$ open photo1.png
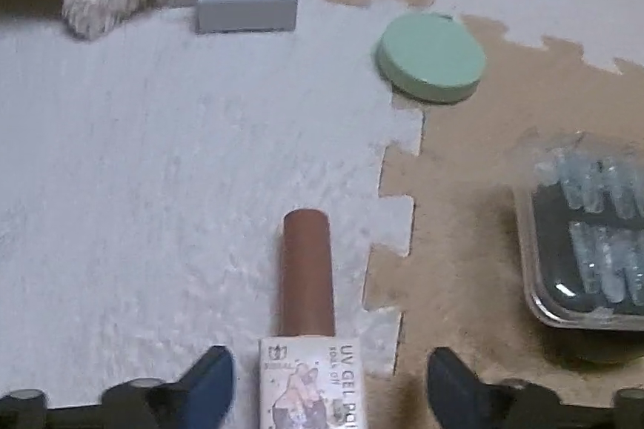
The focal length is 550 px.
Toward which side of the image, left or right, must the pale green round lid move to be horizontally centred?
Left
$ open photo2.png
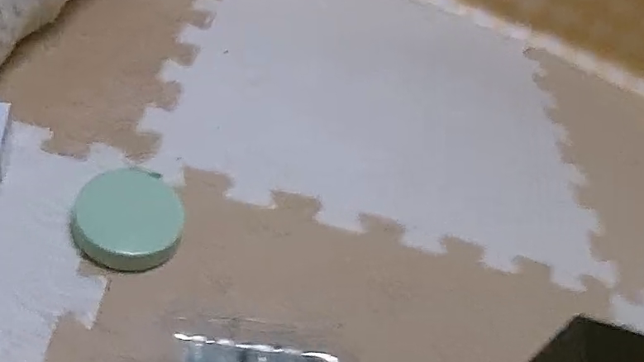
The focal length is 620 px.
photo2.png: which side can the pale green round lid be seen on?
Left
